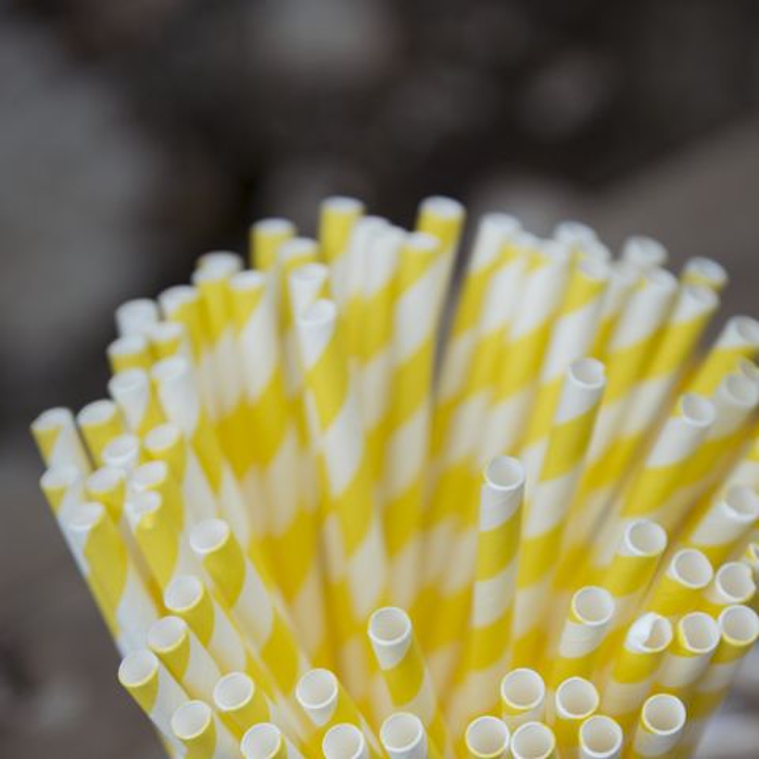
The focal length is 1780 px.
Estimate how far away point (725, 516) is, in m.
0.26
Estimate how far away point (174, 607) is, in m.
0.25
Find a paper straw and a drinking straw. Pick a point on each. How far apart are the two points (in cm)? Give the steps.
Paper straw: at (490, 585), depth ≈ 26.5 cm
Drinking straw: at (342, 484), depth ≈ 28.3 cm
Offset in the image plane ≈ 2.7 cm
Depth offset = 28.3 - 26.5 = 1.8 cm
Straight-line distance = √(offset in the image plane² + depth offset²) = √(2.7² + 1.8²) = 3.2 cm
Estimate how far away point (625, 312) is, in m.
0.30
